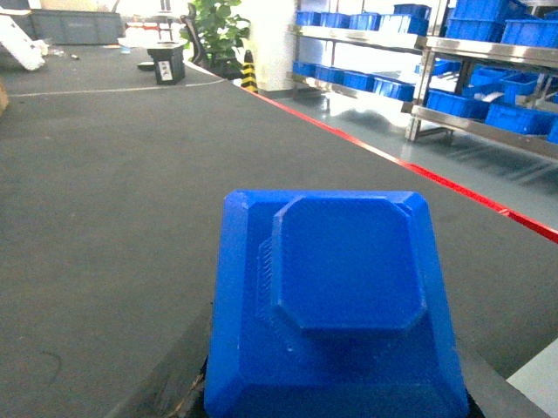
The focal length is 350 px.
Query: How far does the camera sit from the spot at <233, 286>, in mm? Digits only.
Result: 66
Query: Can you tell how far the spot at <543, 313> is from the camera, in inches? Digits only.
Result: 16.5
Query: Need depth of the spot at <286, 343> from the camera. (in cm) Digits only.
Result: 6.2
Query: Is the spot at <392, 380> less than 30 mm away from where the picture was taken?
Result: No
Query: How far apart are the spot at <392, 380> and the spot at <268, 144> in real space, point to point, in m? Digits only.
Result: 0.818
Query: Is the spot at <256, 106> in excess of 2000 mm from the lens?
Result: No
